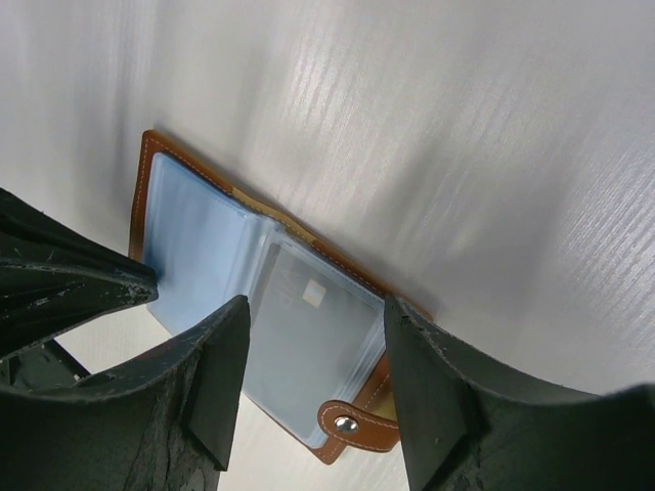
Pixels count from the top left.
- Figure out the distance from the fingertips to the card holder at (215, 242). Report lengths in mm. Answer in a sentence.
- Distance is 65 mm.
